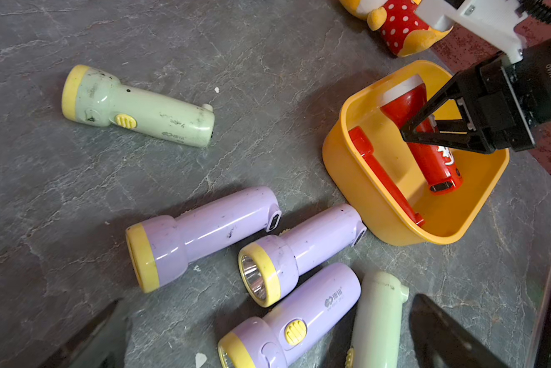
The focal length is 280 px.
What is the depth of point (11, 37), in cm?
26.8
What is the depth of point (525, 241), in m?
0.39
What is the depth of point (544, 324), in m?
0.34
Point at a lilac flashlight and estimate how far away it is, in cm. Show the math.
Pixel: (166, 242)
Endpoints: (132, 262), (278, 206)
Size in pixels = √((278 - 132)² + (262 - 206)²) = 156 px
Actual size ≈ 11.7 cm
Depth = focal length × actual size / size in pixels = 280 × 11.7 / 156 = 21.0 cm
